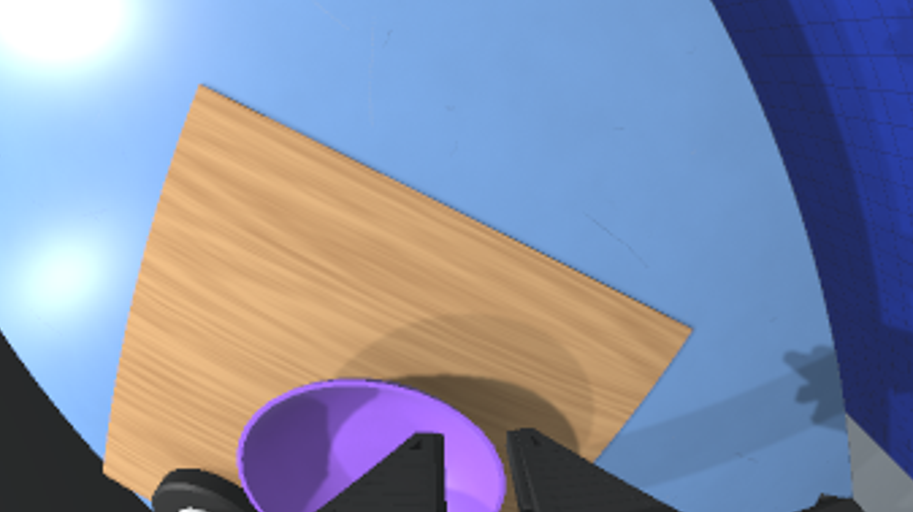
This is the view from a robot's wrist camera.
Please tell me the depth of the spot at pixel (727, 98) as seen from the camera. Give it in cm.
I'd estimate 23.9 cm.
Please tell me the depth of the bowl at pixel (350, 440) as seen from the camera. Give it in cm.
I'd estimate 28.5 cm.
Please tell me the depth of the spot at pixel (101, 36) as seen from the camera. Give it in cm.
I'd estimate 23.5 cm.
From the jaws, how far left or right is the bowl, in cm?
Probably 5.9 cm left.
